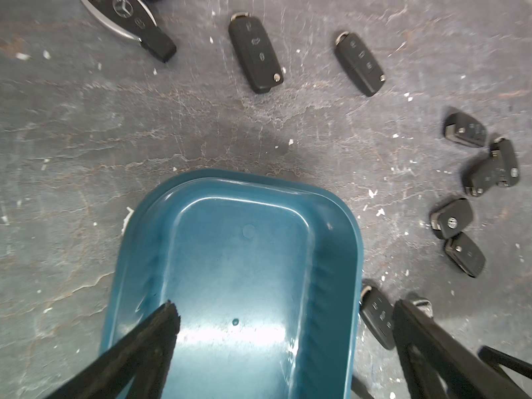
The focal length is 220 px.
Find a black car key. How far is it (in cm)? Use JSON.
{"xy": [357, 61], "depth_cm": 23.7}
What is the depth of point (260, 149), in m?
0.219
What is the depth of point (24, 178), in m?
0.164
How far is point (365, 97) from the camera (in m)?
0.259
